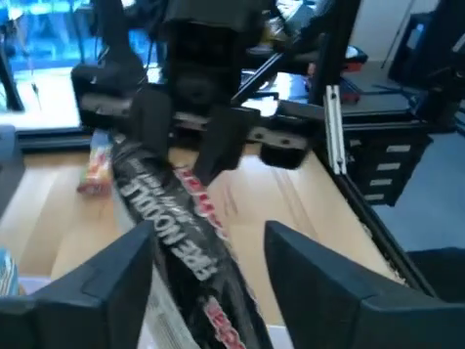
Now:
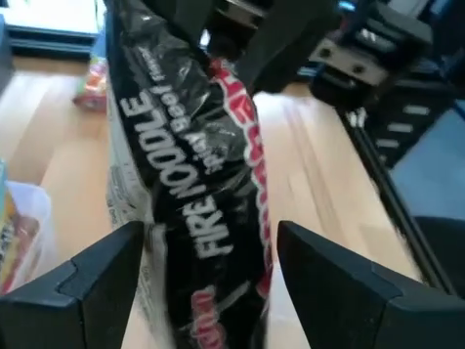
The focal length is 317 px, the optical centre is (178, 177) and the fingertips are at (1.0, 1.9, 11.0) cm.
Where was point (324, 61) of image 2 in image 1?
[260, 140]
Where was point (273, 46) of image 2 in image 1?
[215, 146]
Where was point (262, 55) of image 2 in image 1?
[208, 155]
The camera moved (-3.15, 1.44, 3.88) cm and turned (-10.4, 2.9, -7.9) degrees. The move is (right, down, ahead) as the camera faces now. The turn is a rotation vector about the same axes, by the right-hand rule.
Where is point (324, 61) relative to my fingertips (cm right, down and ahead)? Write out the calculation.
Same point in image 1: (260, 140)
Lens distortion: small
Corrected for the turn = (260, 140) rotated by (10.4, -2.9, 7.9) degrees = (254, 92)
Shift in x = 254 − 324 = -70 px
Pixels from centre = 254 − 178 = 76 px
Depth = (focal length × move right − pixels from centre × move ahead) / shift = (317 × (-3.15) − 76 × 3.88) / (-70) = (-998.55 − 294.88) / (-70) = -1293.43 / (-70) = 18.5 cm
Right of the camera = (x − centre x) × depth / focal length = (324 − 178) × 18.5 / 317 = 8.5 cm
Down from the camera = (y − centre y) × depth / focal length = (61 − 177) × 18.5 / 317 = -6.8 cm
From the fingertips = (right, down, depth) − fingertips = (8.5, -6.8, 18.5) − (1.0, 1.9, 11.0) = (7.5, -8.7, 7.5) cm
Between the fingers? no
